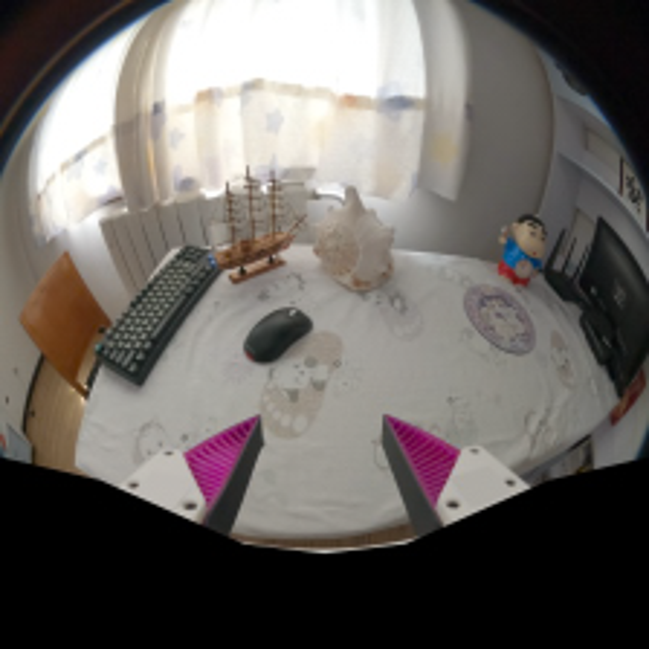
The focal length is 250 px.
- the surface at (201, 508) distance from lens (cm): 6.0
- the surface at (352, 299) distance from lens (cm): 49.8
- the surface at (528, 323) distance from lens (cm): 49.0
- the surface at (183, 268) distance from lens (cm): 48.1
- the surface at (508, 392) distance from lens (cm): 36.4
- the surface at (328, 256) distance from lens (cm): 52.0
